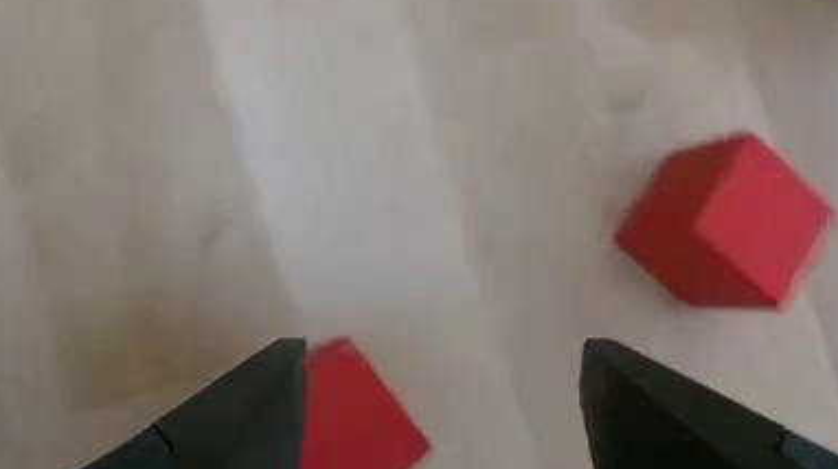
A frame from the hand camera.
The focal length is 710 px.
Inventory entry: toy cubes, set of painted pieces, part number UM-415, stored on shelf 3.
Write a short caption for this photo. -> Red cubes lie on a wooden-looking surface beneath a gripper.
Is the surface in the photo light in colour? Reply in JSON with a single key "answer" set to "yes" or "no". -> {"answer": "yes"}
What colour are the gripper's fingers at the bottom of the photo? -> Mostly black
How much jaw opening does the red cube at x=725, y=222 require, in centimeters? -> 4.0 cm.
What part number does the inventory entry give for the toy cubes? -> The part number given for the toy cubes is UM-415.
